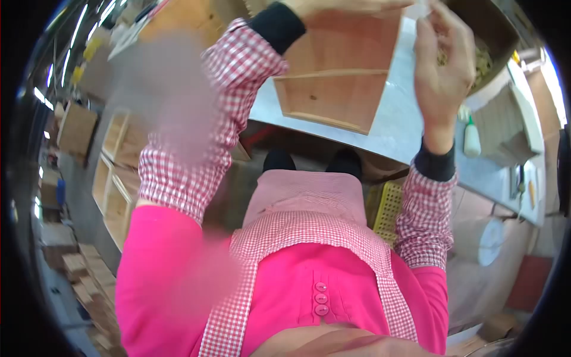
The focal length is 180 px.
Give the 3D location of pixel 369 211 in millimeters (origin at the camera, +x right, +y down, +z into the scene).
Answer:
(411, 219, 904)

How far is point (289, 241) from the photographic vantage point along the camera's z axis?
0.619 ft

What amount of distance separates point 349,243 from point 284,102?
0.357m

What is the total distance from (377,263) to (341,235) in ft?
0.232

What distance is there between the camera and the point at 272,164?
31.24 inches

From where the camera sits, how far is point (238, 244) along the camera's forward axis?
8.13 inches

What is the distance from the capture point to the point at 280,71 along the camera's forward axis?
0.169 metres

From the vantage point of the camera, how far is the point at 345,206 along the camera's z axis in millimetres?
543

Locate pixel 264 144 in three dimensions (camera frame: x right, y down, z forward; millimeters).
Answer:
(-201, -182, 1280)

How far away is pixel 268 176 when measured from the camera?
653 millimetres

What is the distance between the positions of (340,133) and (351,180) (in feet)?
0.696

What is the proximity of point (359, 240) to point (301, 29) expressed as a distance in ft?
0.847

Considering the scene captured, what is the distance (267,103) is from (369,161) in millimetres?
491

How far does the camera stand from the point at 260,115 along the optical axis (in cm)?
52.9

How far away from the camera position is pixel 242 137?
107.8 cm

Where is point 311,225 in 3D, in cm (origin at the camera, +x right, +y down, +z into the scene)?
(2.3, 6.8, 21.6)

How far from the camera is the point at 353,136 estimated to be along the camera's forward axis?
0.460 metres
